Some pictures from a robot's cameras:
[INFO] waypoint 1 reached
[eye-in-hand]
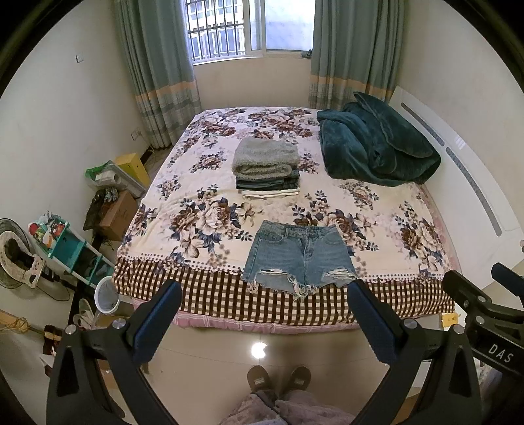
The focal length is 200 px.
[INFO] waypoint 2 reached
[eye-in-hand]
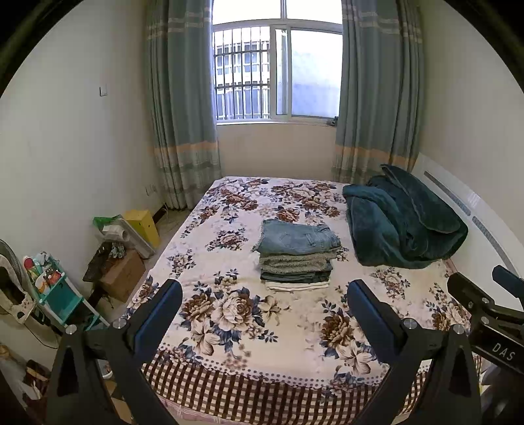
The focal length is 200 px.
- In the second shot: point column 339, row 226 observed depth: 1.257 m
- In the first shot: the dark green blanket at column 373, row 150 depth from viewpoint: 1.021 m
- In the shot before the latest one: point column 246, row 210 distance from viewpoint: 1.003 m
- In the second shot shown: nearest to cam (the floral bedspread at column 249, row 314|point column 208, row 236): the floral bedspread at column 249, row 314
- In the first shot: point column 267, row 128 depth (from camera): 1.467 m
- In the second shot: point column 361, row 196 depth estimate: 1.264 m
